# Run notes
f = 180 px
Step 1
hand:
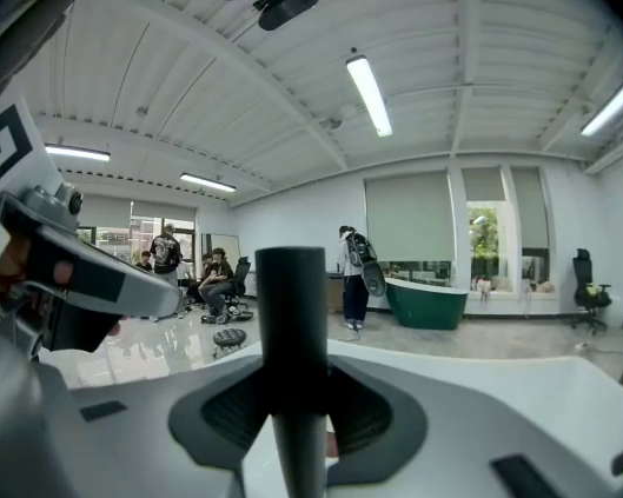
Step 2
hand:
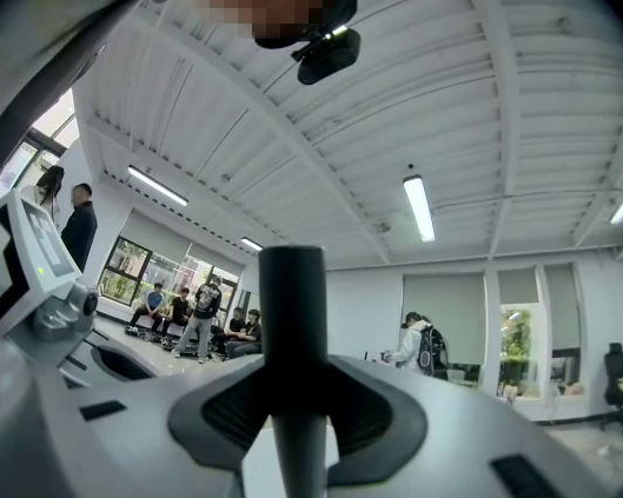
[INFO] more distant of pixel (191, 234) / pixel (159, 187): pixel (191, 234)
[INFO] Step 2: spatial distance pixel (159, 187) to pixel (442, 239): 476 centimetres
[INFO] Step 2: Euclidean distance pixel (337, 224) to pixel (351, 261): 134 centimetres
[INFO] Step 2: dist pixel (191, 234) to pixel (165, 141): 261 centimetres
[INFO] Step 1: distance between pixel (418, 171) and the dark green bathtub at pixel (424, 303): 230 centimetres
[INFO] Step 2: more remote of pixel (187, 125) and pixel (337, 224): pixel (337, 224)
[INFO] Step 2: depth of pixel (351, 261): 408 centimetres
